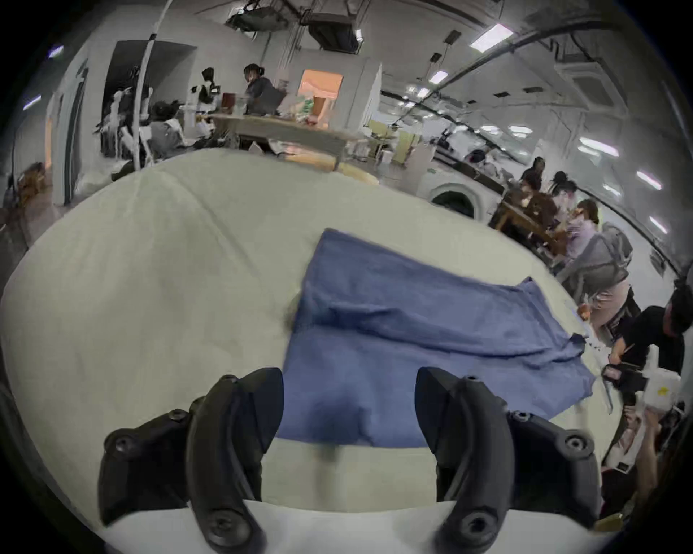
Judge whether the spot at pixel (x=188, y=172) lies more than 100 centimetres away from the camera. no
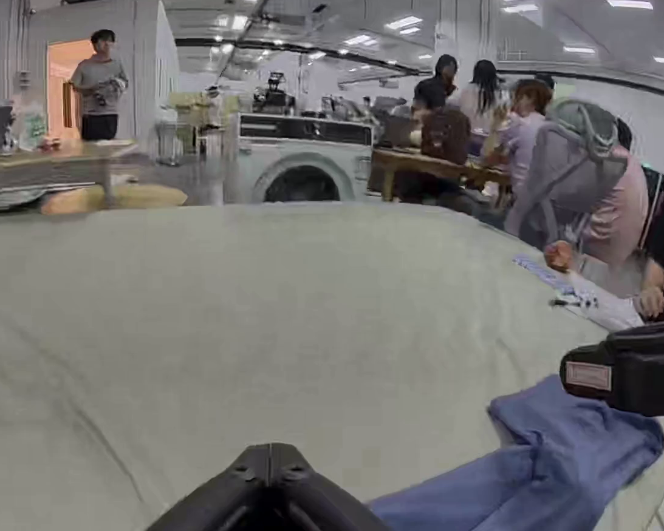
Judge whether the spot at pixel (x=7, y=375) lies more than 10 centimetres away from the camera. yes
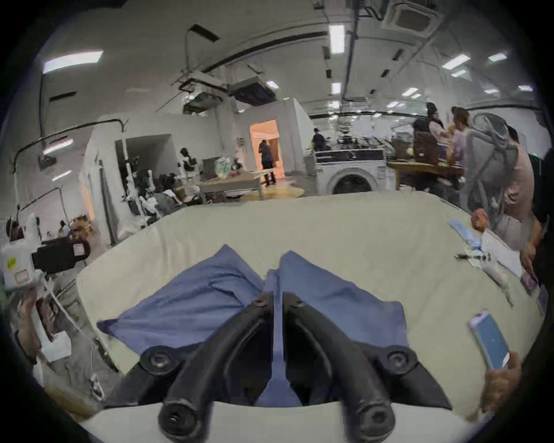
Judge whether the spot at pixel (x=317, y=172) lies more than 200 centimetres away from the camera. no
